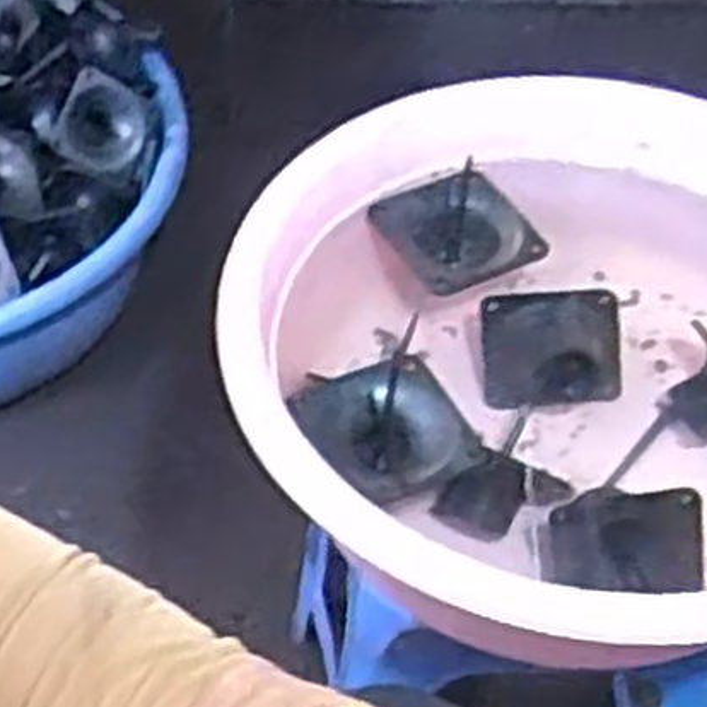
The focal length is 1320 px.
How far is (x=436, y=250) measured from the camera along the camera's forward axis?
2.958 feet

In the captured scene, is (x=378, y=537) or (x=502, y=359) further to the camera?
(x=502, y=359)

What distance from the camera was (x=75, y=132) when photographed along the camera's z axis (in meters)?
1.41

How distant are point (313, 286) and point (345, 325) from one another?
1.52 inches

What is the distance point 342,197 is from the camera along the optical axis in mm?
897

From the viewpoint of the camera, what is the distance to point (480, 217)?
36.06 inches

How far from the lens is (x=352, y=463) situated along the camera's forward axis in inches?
30.51

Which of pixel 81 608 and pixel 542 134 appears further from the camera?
pixel 542 134

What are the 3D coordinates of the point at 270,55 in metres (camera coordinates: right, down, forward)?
(-0.120, -0.420, 1.963)

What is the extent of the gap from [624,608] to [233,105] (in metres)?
1.21

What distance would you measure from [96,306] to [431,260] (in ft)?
1.88

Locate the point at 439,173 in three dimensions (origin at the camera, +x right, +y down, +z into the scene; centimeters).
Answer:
(5.9, -12.1, 93.6)

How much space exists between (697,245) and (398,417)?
270mm

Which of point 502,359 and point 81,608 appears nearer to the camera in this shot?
point 81,608

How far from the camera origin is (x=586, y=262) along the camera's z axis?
94.2 cm

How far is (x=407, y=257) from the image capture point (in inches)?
35.17

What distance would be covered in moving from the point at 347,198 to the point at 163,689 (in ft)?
2.09

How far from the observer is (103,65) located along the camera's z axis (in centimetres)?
143.0

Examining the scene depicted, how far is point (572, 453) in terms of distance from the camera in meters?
0.85

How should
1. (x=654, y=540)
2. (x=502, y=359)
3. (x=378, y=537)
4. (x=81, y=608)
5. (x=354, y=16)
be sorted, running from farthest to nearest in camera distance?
(x=354, y=16) > (x=502, y=359) > (x=654, y=540) > (x=378, y=537) > (x=81, y=608)

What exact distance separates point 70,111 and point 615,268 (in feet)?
2.29

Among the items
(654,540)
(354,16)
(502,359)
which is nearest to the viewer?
(654,540)

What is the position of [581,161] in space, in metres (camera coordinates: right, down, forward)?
(0.158, -0.131, 0.948)
